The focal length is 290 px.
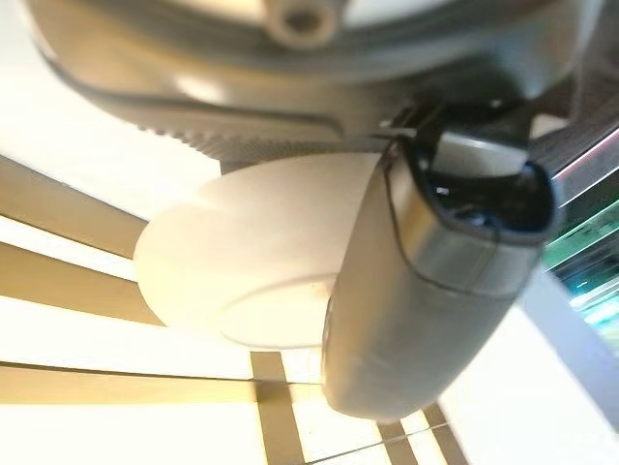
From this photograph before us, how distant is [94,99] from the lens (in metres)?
0.06

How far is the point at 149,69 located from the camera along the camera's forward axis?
53 mm

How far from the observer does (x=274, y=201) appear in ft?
0.22

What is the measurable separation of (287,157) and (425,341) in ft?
0.15

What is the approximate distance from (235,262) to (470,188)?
0.06 meters

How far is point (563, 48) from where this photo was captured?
84 millimetres

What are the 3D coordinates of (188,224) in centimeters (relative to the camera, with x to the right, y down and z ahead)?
(-3.4, -0.6, 7.5)

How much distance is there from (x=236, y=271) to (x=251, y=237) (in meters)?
0.01

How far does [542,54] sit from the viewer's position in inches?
2.74

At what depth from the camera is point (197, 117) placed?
2.42 inches

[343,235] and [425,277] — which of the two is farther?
[343,235]

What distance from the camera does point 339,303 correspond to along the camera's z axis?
6.6 cm

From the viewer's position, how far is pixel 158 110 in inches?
2.42

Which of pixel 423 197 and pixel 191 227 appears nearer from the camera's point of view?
pixel 423 197

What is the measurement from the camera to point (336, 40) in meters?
0.05

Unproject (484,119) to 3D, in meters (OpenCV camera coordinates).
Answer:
(0.033, -0.026, 0.060)

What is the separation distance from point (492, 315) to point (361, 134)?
0.04 metres

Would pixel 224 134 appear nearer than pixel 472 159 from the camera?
No

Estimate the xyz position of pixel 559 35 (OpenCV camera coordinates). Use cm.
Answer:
(7.0, -6.2, 8.6)

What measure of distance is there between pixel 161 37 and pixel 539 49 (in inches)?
3.08

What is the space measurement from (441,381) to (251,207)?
0.06 m
